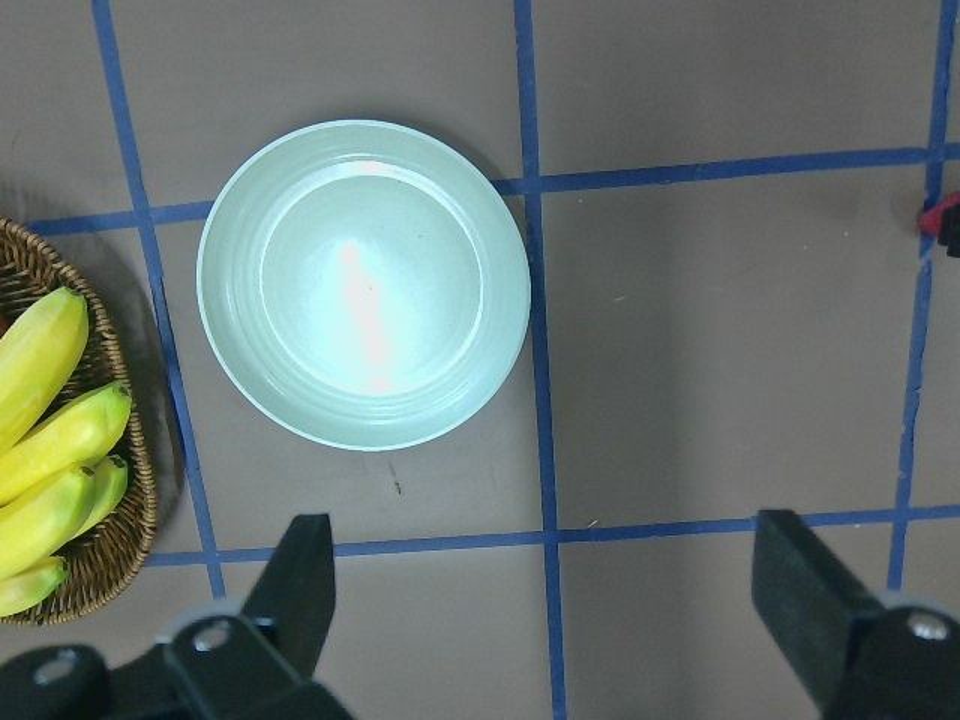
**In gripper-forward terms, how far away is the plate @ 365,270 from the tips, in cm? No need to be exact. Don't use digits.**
Twenty-eight centimetres.

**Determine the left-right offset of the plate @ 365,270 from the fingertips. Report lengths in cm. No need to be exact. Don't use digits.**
Nine centimetres to the left.

